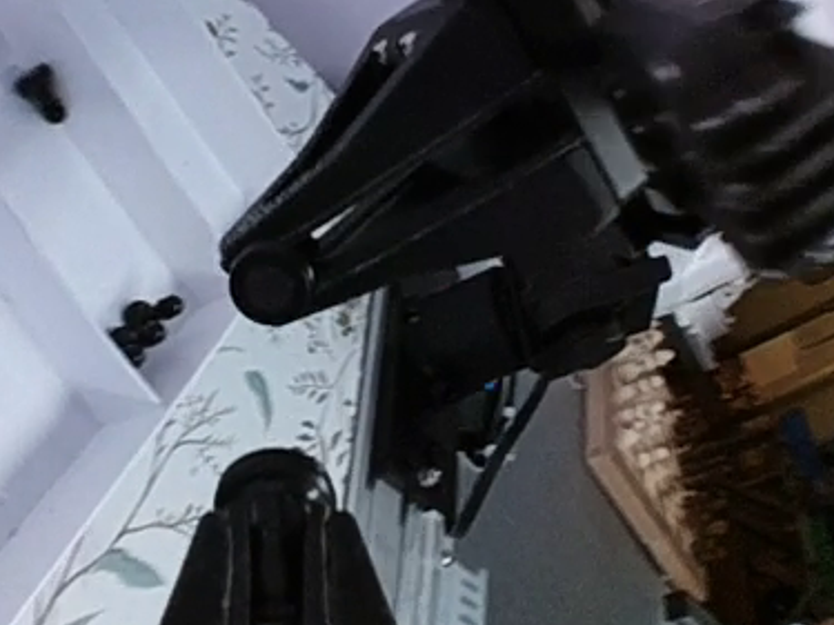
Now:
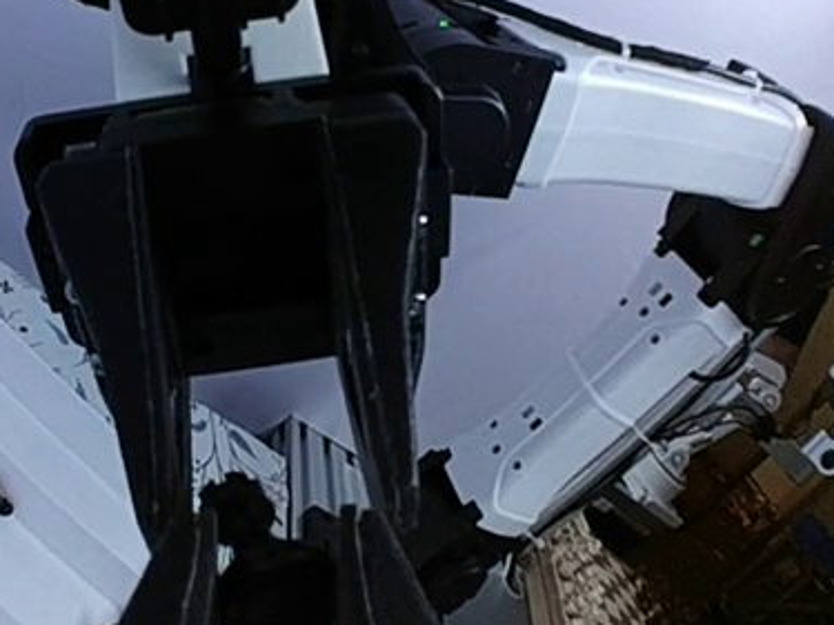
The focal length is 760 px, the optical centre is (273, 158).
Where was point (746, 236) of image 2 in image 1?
moved
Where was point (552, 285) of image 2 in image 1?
hidden
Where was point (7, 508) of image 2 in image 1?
[58, 113]
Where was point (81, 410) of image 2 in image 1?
[178, 15]
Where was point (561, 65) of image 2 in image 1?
moved
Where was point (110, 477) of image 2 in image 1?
[194, 110]
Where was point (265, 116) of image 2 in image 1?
moved
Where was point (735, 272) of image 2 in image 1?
moved
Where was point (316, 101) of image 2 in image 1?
moved
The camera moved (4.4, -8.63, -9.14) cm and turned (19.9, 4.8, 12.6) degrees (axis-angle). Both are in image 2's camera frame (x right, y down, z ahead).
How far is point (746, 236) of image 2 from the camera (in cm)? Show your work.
In image 1: it moved, so can't triangulate
Depth ≈ 35.3 cm
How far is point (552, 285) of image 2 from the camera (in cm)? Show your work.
In image 1: hidden, so can't triangulate
Depth ≈ 64.3 cm
